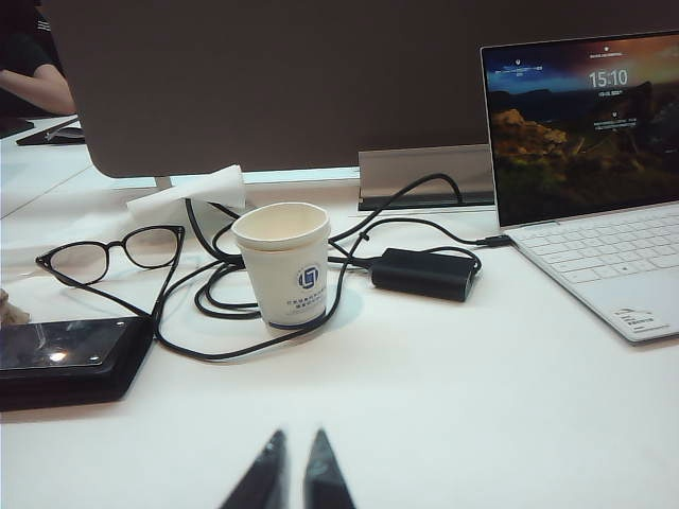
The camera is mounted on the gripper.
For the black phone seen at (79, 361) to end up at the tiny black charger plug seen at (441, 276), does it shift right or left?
right
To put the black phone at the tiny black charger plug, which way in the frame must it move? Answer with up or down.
up
